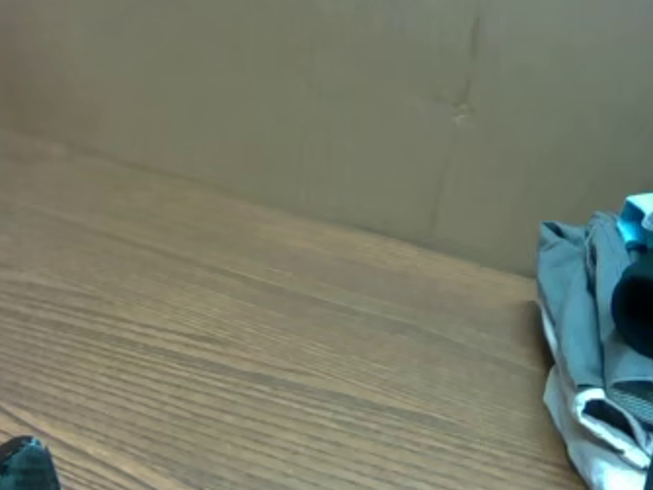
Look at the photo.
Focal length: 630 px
1. In this picture, how far from the camera is the surface at (613,389)? Reply in plain English.
Around 13.6 inches.
2. How far away does the surface at (614,303) sit from the point where this was shot? Reply in plain English.
Estimated at 13.7 inches.
3. Say which is nearer to the lens: the surface at (488,367) or the surface at (281,67). Reply in plain English.
The surface at (488,367), I think.
4. Tell me how far it is between the surface at (613,389) and the surface at (488,367). Reply in plain English.
They're about 5.1 inches apart.
5. depth from camera for the surface at (147,53)
Reply in plain English.
Approximately 26.6 inches.
